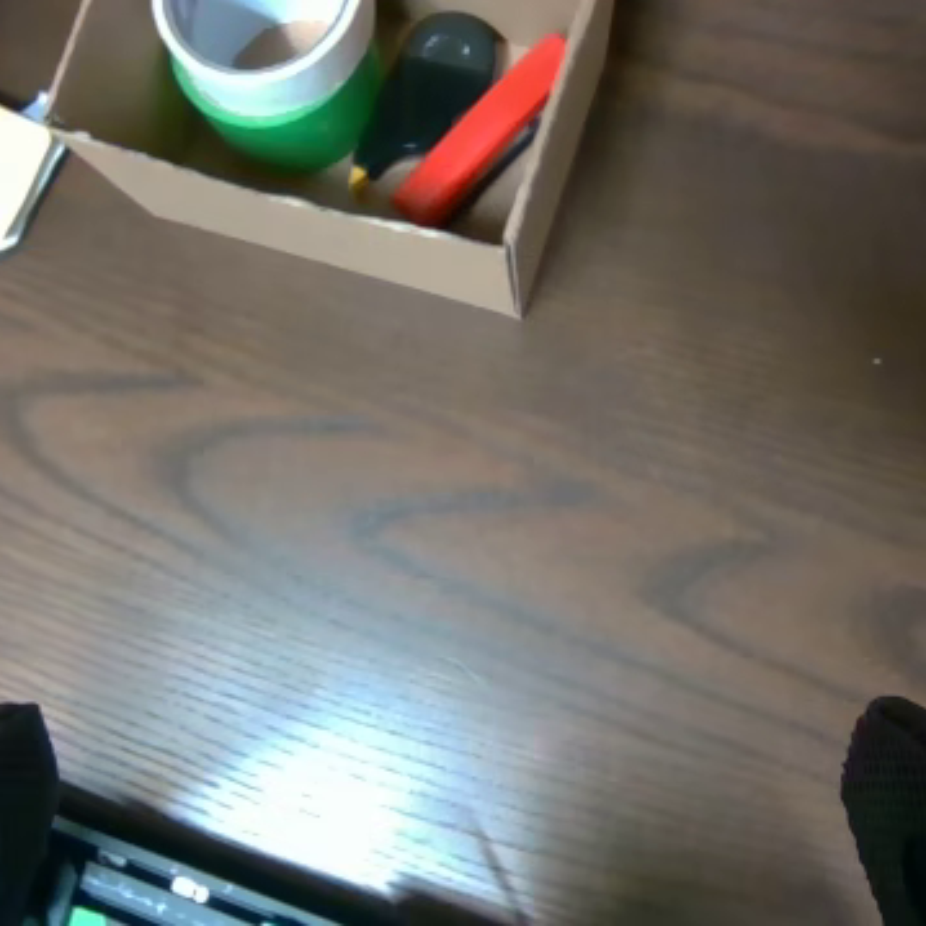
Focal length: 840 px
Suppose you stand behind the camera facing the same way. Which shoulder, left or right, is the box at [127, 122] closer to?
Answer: left
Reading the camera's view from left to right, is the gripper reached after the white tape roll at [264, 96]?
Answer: yes
